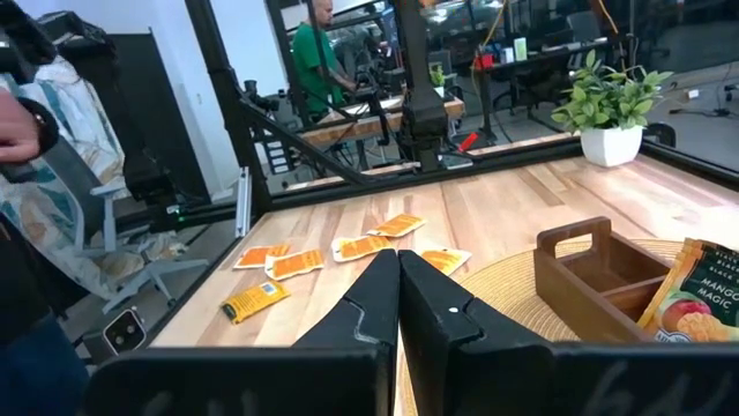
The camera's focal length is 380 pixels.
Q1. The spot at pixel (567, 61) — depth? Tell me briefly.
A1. From the lens, the spot at pixel (567, 61) is about 405 cm away.

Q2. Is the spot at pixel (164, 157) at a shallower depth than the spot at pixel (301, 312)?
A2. no

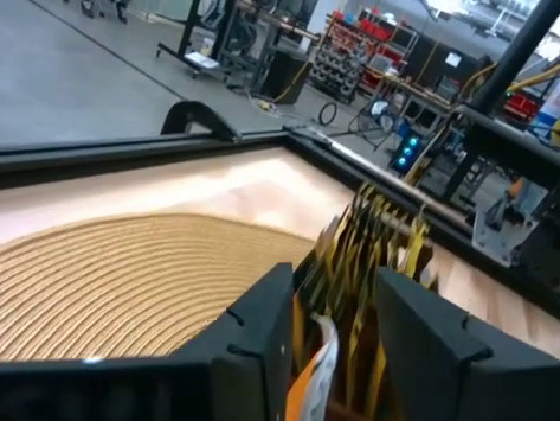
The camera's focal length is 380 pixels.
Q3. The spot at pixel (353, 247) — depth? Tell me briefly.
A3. From the lens, the spot at pixel (353, 247) is about 20 cm away.

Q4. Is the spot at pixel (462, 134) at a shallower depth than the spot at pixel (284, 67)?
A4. yes

